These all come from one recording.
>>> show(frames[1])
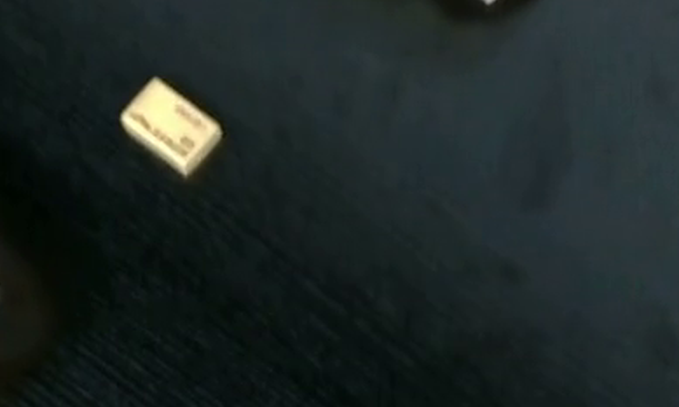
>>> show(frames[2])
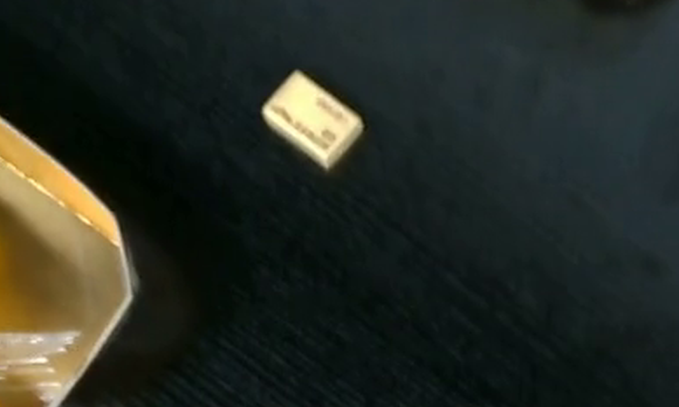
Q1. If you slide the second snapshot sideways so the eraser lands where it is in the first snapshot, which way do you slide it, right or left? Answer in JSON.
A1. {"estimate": "left"}

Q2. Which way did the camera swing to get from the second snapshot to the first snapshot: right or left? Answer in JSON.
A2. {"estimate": "right"}

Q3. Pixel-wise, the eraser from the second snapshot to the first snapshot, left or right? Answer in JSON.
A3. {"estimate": "left"}

